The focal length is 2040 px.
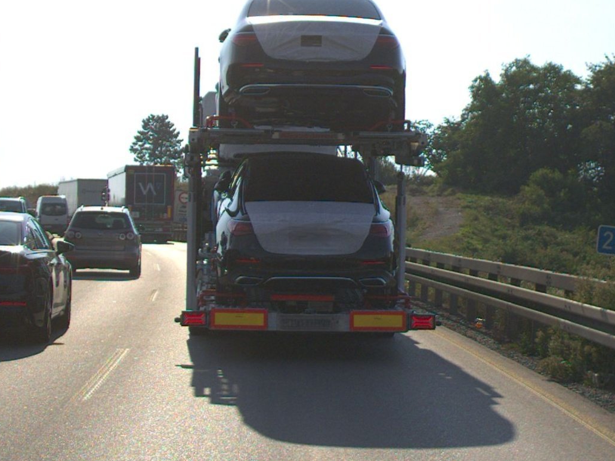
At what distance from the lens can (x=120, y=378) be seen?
1803 centimetres

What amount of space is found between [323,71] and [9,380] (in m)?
4.22

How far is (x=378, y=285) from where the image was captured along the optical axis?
1974 cm

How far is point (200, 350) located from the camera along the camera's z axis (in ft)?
70.7

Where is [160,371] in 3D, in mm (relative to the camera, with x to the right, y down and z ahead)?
(-1346, 1285, 18795)

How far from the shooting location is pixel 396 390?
1728 centimetres

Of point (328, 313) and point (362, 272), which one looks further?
point (328, 313)

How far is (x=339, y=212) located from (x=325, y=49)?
157 centimetres

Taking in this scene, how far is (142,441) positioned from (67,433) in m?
0.54

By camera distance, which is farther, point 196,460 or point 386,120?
point 386,120

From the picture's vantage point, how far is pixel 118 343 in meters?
22.2

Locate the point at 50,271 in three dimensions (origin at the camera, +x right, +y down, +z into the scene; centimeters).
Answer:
(-264, 42, 2105)

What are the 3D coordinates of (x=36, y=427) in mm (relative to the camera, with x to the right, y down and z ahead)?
(-1868, 1347, 14129)

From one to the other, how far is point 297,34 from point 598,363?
425cm

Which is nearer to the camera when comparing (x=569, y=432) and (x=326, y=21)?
(x=569, y=432)

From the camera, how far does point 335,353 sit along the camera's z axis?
19834 millimetres

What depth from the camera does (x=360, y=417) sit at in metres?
15.0

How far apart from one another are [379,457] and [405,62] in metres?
7.59

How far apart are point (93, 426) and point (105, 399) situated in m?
1.92

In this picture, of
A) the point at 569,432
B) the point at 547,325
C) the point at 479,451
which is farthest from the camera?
the point at 547,325

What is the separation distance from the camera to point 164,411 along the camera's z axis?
1517cm

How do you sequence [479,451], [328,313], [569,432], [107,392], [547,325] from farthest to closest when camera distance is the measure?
[547,325]
[328,313]
[107,392]
[569,432]
[479,451]

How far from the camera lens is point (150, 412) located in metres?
15.1
